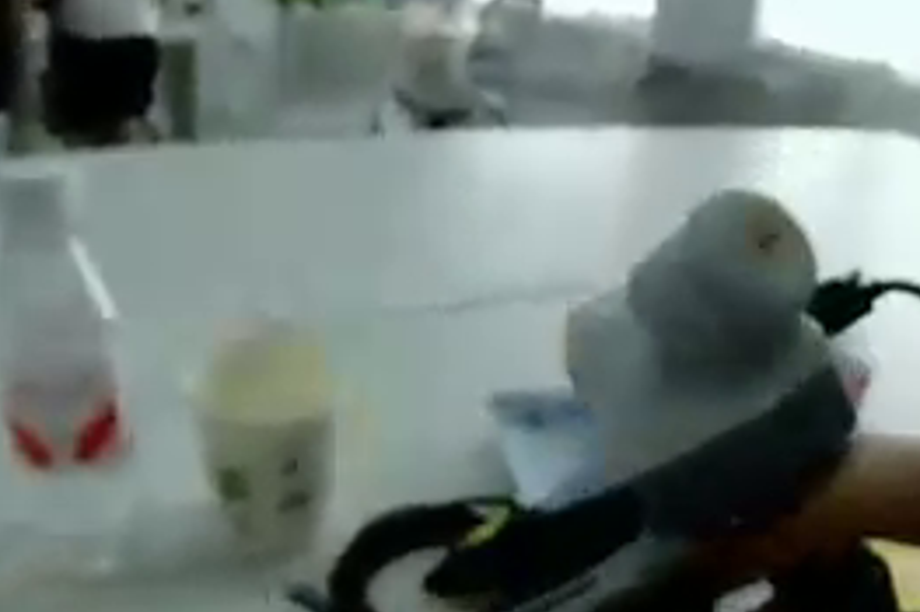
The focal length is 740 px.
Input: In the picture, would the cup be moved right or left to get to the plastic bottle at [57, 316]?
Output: Left
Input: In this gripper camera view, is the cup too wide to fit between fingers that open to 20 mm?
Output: Yes
